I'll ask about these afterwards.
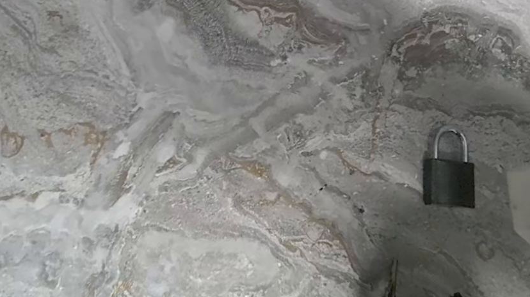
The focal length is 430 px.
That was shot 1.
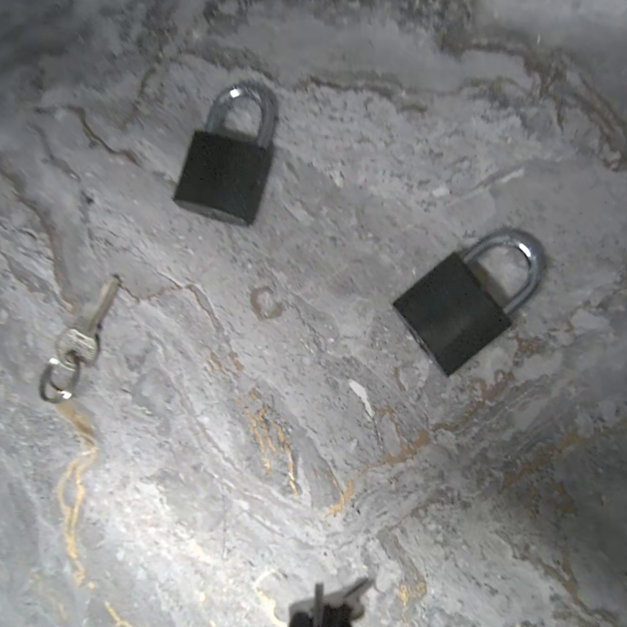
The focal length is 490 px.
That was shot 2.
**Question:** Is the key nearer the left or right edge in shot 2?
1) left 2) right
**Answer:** 1

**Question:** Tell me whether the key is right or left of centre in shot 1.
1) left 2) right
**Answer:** 2

